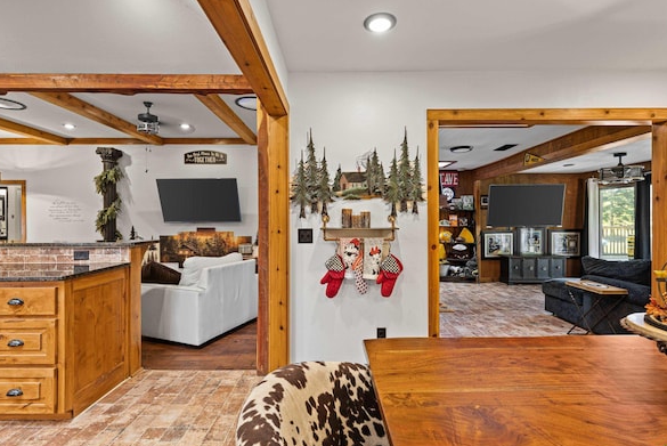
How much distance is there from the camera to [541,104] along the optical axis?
3.01m

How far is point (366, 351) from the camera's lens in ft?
4.81

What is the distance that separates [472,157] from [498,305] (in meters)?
2.66

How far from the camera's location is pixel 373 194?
3.00 metres

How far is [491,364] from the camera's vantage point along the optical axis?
131 centimetres

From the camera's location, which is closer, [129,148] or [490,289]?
[129,148]

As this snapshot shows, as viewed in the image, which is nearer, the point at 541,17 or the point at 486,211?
the point at 541,17

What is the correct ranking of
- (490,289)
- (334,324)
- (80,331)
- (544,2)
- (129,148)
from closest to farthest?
(544,2), (80,331), (334,324), (129,148), (490,289)

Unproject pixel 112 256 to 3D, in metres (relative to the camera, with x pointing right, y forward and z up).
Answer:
(-1.83, 3.12, -0.27)

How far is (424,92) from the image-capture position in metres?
3.01

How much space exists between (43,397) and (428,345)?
2435 mm

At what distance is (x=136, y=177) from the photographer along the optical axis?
626 centimetres

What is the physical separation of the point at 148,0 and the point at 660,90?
3.80m

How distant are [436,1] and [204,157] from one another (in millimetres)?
4948

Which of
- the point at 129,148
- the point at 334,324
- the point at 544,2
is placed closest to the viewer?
the point at 544,2

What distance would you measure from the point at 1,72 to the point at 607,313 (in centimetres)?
615

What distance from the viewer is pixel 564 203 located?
8.29 m

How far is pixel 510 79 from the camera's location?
9.89 ft

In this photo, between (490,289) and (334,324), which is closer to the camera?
(334,324)

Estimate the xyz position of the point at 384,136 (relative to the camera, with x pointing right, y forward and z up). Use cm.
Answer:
(41, 300, 69)

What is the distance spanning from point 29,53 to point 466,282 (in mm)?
8100

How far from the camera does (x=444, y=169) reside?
28.3 ft

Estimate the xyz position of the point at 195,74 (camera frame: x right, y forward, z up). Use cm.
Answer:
(-106, 288, 113)
